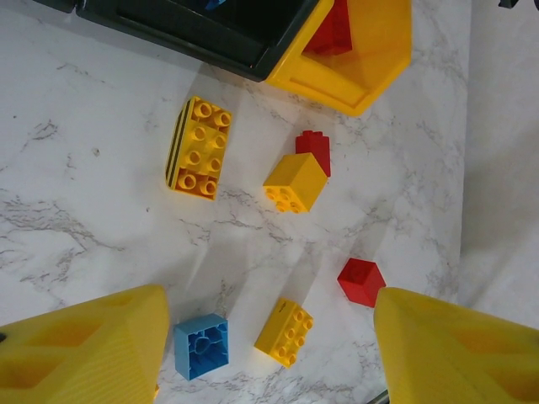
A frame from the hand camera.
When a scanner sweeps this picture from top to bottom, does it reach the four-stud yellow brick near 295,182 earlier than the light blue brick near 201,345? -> Yes
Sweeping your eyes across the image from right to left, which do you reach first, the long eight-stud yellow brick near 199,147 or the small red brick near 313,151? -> The small red brick
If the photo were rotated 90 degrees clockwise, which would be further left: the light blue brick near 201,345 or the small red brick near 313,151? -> The light blue brick
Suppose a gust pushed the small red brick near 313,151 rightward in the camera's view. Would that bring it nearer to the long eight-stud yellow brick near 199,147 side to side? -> No
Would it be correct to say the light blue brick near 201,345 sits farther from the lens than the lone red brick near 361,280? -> No
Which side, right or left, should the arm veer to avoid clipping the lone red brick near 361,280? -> Left
